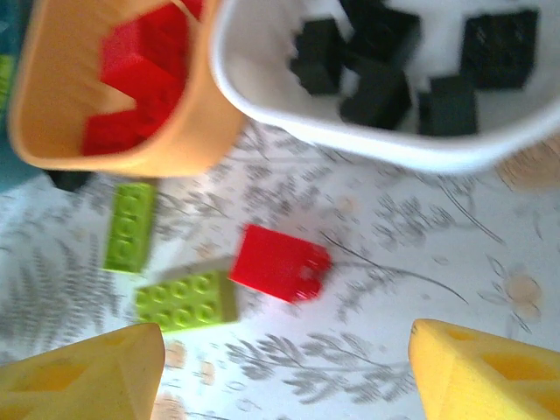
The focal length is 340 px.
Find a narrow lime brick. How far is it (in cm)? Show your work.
Location: (135, 199)
Opposite edges: (123, 272), (138, 183)
Size in pixels = √((138 − 123)² + (272 − 183)²) = 90 px
Physical size ≈ 6.5 cm
Depth = focal length × physical size ÷ size in pixels = 340 × 6.5 ÷ 90 = 24.6 cm
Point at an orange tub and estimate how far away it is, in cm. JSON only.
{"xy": [61, 91], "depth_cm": 25.8}
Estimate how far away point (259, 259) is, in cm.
17.6
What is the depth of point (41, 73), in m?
0.246
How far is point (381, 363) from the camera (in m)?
0.172
